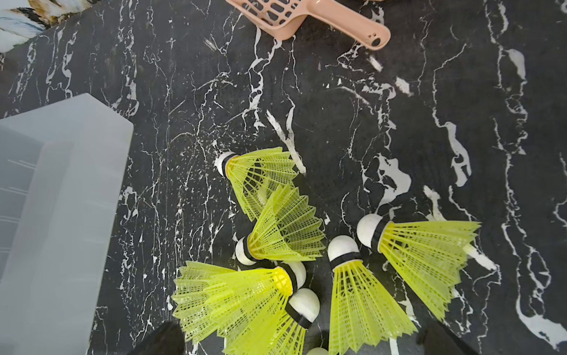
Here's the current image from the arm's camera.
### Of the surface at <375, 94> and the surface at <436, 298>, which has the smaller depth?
the surface at <436, 298>

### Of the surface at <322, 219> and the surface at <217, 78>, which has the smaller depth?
the surface at <322, 219>

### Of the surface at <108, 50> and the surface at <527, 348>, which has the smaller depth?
the surface at <527, 348>

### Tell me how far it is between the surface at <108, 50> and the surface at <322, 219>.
42 cm

